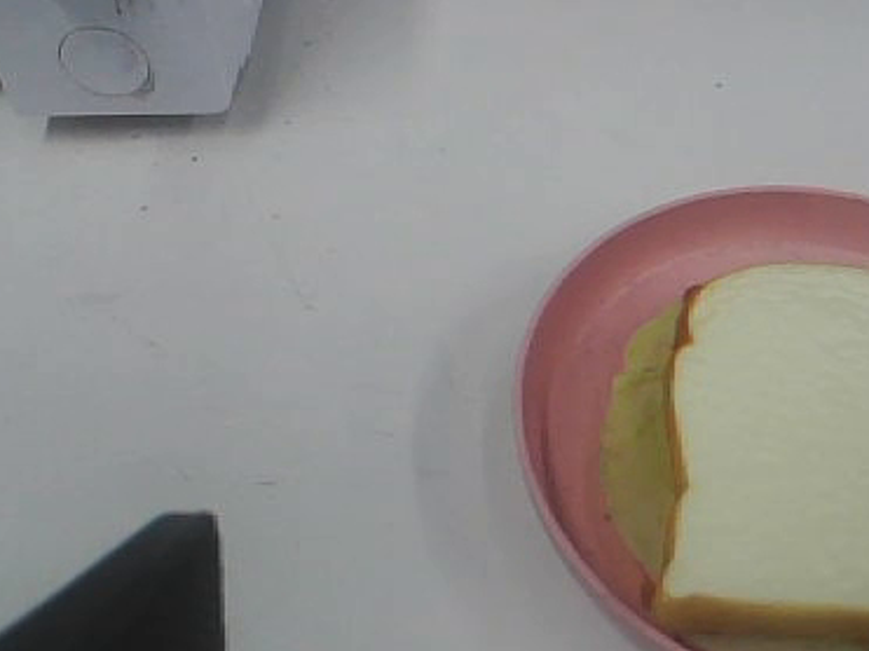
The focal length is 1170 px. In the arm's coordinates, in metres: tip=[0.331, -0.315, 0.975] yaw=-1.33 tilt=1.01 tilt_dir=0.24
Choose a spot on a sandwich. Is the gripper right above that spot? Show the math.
Sandwich: at (825, 441)
Spot straight below the gripper: below the picture
Offset right in the picture ≈ 0.088 m
Offset up in the picture ≈ 0.133 m
Picture right, in the arm's axes = (cos(yaw), sin(yaw)) = (cos(-1.33), sin(-1.33)) = (0.238, -0.971)
Picture up, in the arm's axes = (-sin(yaw), cos(yaw)) = (0.971, 0.238)
Move = offset right × picture right + offset up × picture up = 0.088 × (0.238, -0.971) + 0.133 × (0.971, 0.238) = (0.150, -0.054) m
New position = tip + move = (0.331, -0.315) + (0.150, -0.054) = (0.481, -0.369) m
Distance to move = √(0.150² + (-0.054)²) = 0.159 m
Lined up (within 0.02 m)? 0.159 ≥ 0.02, so no
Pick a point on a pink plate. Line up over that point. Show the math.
Pink plate: at (575, 338)
Spot straight below the gripper: below the picture
Offset right in the picture ≈ 0.013 m
Offset up in the picture ≈ 0.199 m
Picture right, in the arm's axes = (cos(yaw), sin(yaw)) = (cos(-1.33), sin(-1.33)) = (0.238, -0.971)
Picture up, in the arm's axes = (-sin(yaw), cos(yaw)) = (0.971, 0.238)
Move = offset right × picture right + offset up × picture up = 0.013 × (0.238, -0.971) + 0.199 × (0.971, 0.238) = (0.196, 0.035) m
New position = tip + move = (0.331, -0.315) + (0.196, 0.035) = (0.527, -0.280) m
Distance to move = √(0.196² + 0.035²) = 0.199 m
Lined up before moving (within 0.02 m)? 0.199 ≥ 0.02, so no
